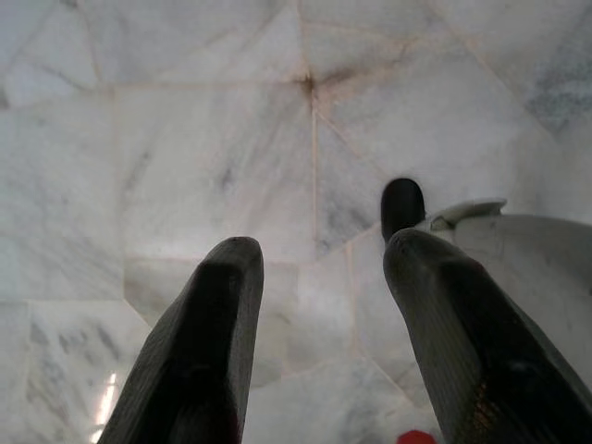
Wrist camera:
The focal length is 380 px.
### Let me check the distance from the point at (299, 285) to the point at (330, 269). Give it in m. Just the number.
0.067

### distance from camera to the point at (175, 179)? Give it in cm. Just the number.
72.2

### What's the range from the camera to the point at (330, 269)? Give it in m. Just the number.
0.695

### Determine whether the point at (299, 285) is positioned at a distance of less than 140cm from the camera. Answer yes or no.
Yes

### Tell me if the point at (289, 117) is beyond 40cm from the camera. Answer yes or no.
Yes

